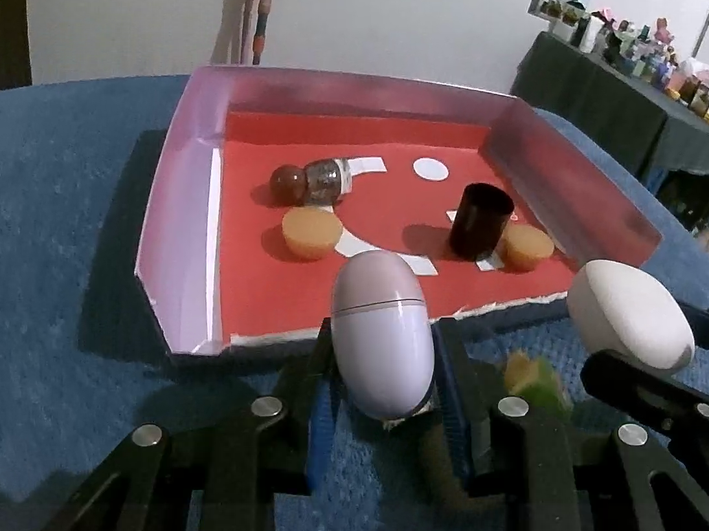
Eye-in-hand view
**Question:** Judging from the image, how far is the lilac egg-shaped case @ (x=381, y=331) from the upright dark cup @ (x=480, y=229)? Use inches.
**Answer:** 7.4 inches

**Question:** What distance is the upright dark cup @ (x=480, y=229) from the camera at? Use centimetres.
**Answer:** 26.2 centimetres

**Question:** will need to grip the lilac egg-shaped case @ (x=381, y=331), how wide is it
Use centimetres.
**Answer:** 2.3 centimetres

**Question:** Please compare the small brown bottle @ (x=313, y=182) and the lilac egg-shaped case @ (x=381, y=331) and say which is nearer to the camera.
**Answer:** the lilac egg-shaped case

